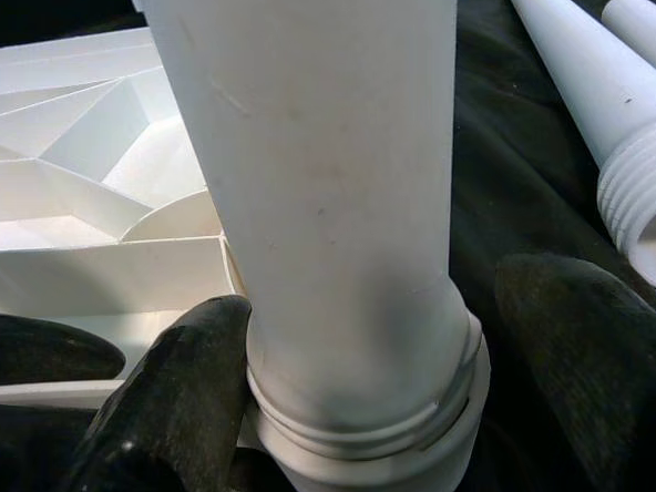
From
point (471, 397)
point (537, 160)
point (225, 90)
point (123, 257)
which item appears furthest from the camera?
point (537, 160)

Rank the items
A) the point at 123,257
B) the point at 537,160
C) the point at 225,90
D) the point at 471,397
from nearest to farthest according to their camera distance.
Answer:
the point at 225,90, the point at 471,397, the point at 123,257, the point at 537,160

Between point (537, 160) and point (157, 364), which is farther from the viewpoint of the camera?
point (537, 160)

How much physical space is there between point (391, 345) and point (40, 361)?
0.296 ft

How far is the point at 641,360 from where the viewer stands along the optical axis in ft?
0.199

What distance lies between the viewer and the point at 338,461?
73 mm

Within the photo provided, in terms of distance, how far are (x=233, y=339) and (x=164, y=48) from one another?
48 millimetres

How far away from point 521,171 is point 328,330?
13.2cm

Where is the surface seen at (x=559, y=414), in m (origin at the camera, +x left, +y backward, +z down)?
(-0.037, -0.070, 0.027)

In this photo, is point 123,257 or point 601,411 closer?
point 601,411

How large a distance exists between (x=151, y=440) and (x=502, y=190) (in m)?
0.144

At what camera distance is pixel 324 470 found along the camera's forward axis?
0.073 m

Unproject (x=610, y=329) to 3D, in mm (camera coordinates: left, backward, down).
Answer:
(-42, -66, 12)

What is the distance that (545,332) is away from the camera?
0.242 feet

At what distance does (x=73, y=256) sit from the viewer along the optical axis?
5.17 inches

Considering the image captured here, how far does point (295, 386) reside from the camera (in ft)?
0.241

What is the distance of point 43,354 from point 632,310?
125mm

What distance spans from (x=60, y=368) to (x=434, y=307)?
9.4 centimetres

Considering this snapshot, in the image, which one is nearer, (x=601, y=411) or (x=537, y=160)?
(x=601, y=411)

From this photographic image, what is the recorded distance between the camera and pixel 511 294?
0.087 metres

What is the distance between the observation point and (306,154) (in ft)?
0.176

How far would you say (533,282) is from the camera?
83mm

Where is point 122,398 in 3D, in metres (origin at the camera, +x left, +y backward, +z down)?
(0.029, -0.064, 0.022)
